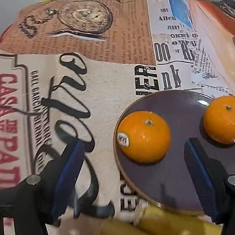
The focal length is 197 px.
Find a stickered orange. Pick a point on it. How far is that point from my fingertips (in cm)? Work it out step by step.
Where the fingertips would meet: pixel (134, 141), depth ≈ 13.1 cm
Stickered orange: pixel (145, 137), depth ≈ 20.4 cm
Forward = object depth − fingertip depth = 20.4 − 13.1 = 7.3 cm
Right of the fingertips ≈ 1.1 cm
Down from the fingertips ≈ 1.4 cm
Total distance = √(forward² + right² + down²) = √(7.3² + 1.1² + 1.4²) = 7.5 cm
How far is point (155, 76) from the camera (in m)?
0.351
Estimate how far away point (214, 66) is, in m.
0.377
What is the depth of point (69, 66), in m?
0.314
